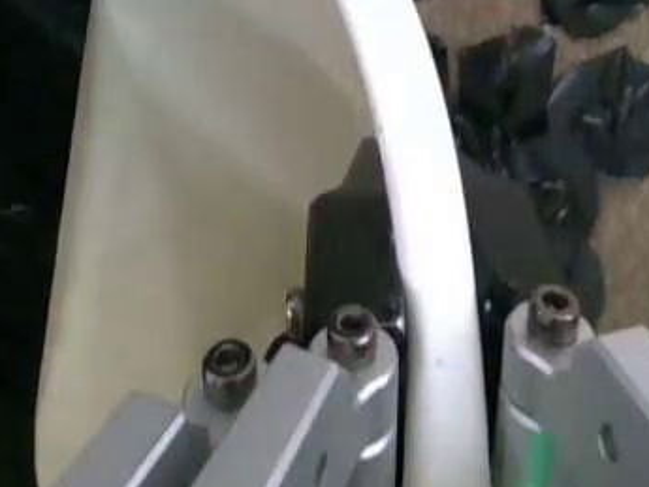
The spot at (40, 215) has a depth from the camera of 210 mm.
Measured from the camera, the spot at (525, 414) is 90 mm away.
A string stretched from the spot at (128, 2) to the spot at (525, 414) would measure 156 mm.
